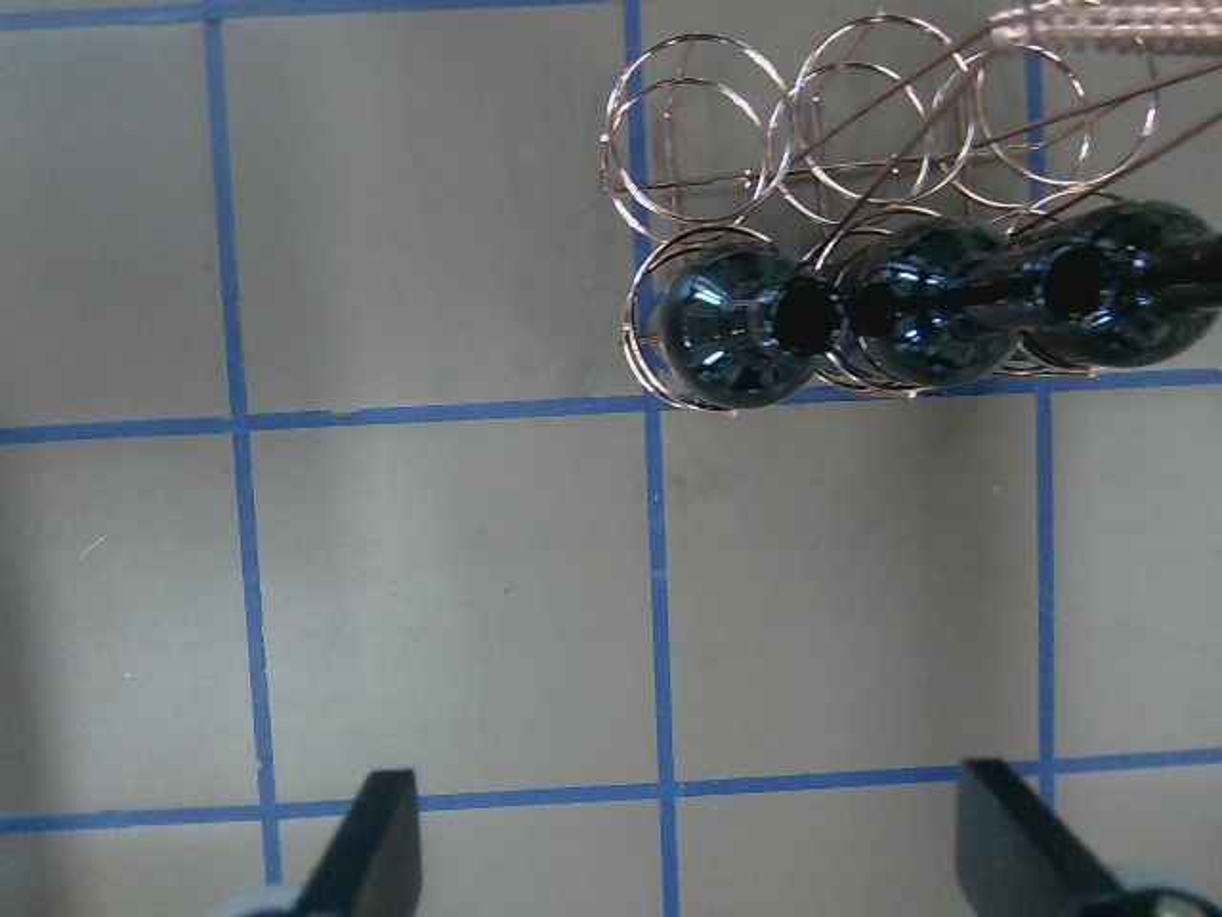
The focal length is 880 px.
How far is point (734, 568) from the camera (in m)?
0.538
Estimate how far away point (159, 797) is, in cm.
53.8
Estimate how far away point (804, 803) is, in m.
0.550
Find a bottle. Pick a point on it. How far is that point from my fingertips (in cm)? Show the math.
Where the fingertips would meet: pixel (682, 784), depth ≈ 16.0 cm
Bottle: pixel (745, 319), depth ≈ 28.8 cm
Ahead = object depth - fingertip depth = 28.8 - 16.0 = 12.8 cm
Right of the fingertips ≈ 2.9 cm
Down from the fingertips ≈ -10.3 cm
Distance = sqrt(ahead^2 + right^2 + down^2) = sqrt(12.8^2 + 2.9^2 + (-10.3)^2) = 16.7 cm
